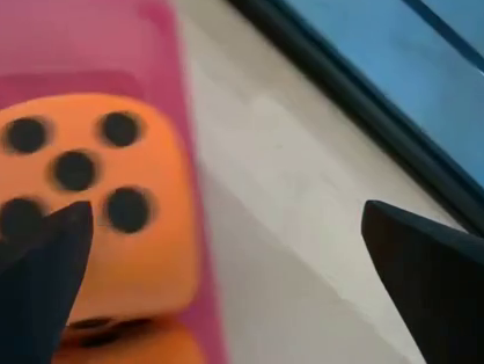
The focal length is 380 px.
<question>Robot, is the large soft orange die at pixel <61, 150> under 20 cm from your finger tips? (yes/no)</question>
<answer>yes</answer>
